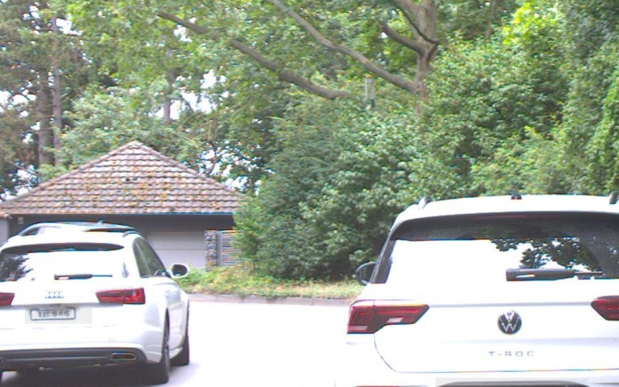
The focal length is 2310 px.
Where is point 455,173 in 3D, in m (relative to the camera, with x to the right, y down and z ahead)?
(2.50, -0.33, 39.67)

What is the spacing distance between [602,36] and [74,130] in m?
41.8

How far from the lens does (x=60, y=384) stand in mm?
22123

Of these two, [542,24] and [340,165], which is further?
[340,165]

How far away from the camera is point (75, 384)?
22.0 meters

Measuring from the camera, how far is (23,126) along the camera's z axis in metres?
70.4

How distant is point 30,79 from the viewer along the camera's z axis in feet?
233

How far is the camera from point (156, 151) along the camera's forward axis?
201 ft

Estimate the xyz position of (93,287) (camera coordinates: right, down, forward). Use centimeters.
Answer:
(-190, 82, 2025)

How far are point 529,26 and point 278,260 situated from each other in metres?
8.69

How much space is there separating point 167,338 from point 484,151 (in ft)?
65.9

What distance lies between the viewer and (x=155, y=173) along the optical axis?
197 ft

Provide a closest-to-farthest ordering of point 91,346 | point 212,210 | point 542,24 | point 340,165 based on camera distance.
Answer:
point 91,346 < point 542,24 < point 340,165 < point 212,210

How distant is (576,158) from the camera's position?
115 feet

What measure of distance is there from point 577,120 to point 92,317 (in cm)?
1702

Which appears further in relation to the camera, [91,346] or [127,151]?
[127,151]

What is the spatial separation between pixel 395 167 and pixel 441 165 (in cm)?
146

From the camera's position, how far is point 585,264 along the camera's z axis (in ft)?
34.1

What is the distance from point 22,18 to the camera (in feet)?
236

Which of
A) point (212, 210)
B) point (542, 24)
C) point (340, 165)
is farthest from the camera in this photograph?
point (212, 210)

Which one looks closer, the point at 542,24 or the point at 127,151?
the point at 542,24

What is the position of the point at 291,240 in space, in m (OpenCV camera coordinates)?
(-0.34, 0.88, 43.52)

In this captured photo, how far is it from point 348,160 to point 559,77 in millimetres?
6162
